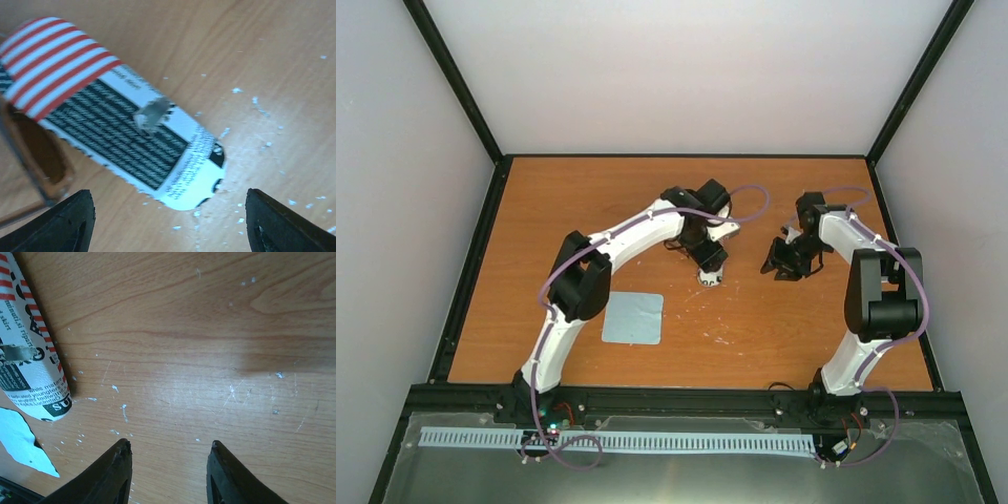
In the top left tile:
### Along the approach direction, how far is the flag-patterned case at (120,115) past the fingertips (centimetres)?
3.9cm.

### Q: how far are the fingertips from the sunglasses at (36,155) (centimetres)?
8.5cm.

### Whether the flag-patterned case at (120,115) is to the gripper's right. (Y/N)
N.

